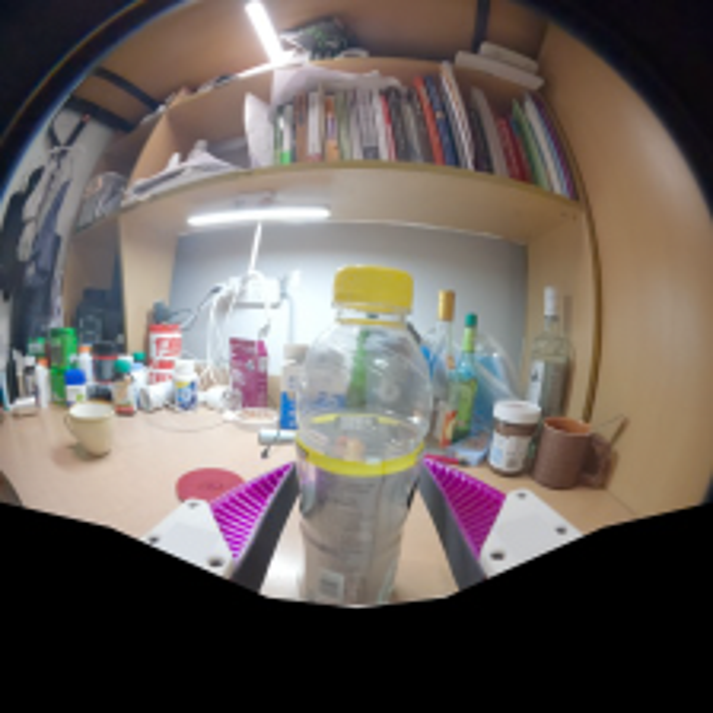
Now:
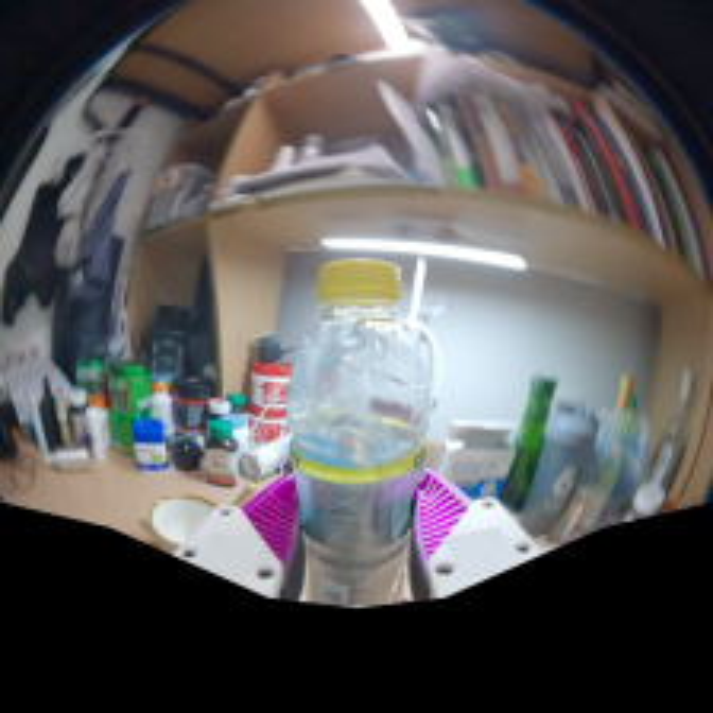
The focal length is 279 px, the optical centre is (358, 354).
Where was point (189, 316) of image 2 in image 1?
[106, 296]
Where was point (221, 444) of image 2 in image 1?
[123, 379]
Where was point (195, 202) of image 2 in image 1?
[113, 201]
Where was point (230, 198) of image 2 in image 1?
[131, 197]
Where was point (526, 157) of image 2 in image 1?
[338, 133]
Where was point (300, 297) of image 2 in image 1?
[188, 272]
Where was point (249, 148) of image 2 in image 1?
[152, 156]
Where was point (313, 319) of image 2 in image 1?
[197, 289]
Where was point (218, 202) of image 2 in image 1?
[125, 200]
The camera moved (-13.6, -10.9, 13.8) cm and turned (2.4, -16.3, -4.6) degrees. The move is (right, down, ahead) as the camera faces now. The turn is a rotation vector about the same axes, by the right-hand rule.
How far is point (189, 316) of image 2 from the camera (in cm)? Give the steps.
Same point in image 1: (106, 296)
Lens distortion: too large to triangulate
Depth by eye ≈ 62.7 cm
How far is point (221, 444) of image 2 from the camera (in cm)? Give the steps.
Same point in image 1: (123, 379)
Lens distortion: too large to triangulate
Depth by eye ≈ 38.8 cm
